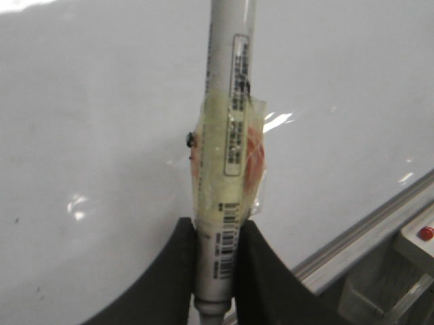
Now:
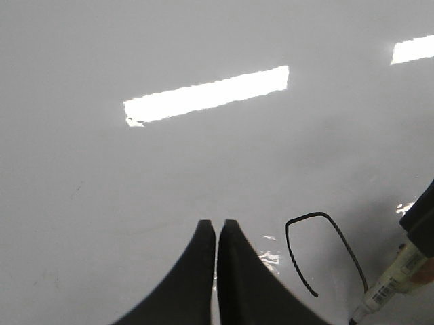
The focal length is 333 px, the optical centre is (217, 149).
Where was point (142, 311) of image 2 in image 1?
on the gripper
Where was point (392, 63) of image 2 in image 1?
out of view
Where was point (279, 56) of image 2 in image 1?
out of view
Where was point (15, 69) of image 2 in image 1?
out of view
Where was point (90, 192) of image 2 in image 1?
out of view
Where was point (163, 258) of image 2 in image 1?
out of view
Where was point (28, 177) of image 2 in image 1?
out of view
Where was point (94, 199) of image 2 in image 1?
out of view
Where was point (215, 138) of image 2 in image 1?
out of view
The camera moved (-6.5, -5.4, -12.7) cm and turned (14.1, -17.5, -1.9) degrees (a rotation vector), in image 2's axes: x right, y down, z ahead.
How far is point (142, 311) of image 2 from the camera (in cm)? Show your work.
In image 1: it moves with the camera, so can't triangulate
Estimated depth ≈ 6.4 cm
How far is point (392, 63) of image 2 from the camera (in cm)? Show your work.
In image 1: out of view, so can't triangulate
Estimated depth ≈ 38.0 cm
